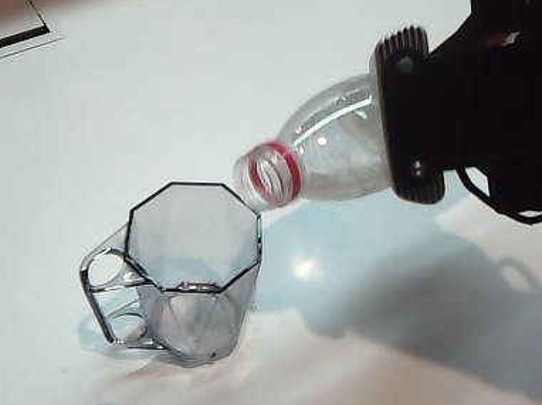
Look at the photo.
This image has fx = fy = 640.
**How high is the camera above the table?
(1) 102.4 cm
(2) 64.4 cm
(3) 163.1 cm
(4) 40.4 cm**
4

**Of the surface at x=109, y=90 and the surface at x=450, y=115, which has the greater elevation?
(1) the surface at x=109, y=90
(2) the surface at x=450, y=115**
2

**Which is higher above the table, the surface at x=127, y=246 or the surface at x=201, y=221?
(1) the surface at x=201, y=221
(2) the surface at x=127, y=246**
2

